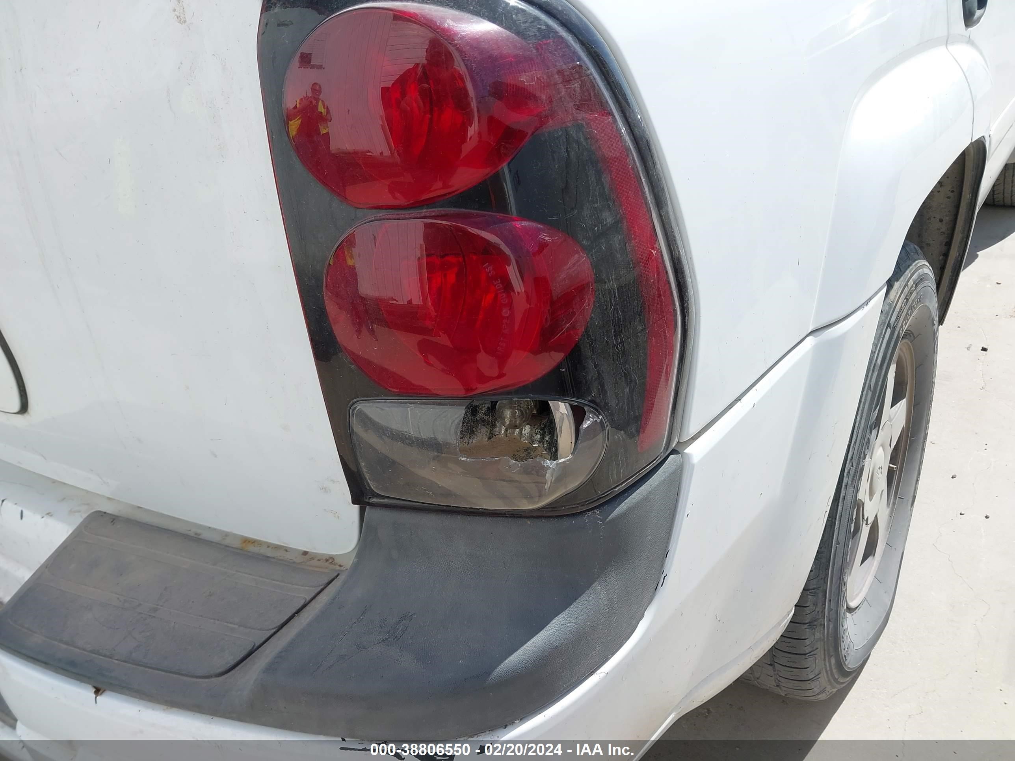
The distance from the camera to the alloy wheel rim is 2.07 m.
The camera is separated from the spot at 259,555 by 1.54 m.
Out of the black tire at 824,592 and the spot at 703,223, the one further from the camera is the black tire at 824,592.
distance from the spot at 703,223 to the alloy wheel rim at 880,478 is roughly 0.87 m
